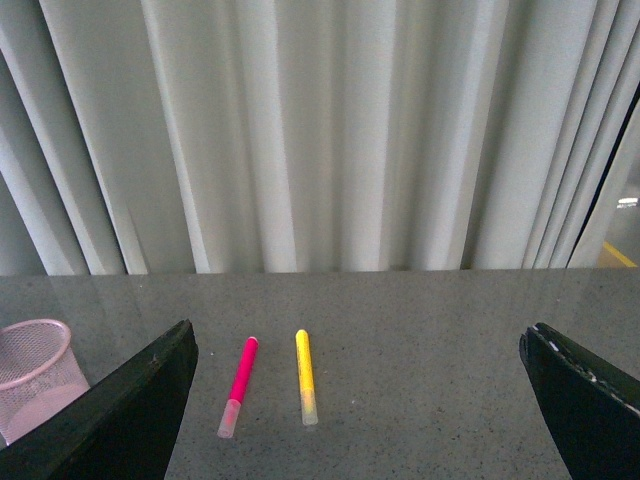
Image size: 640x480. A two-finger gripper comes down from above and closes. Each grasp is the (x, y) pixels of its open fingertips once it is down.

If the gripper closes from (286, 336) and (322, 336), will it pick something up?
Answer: No

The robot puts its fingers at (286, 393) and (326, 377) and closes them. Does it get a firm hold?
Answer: Yes

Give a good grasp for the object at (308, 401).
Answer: [[290, 374], [320, 371]]

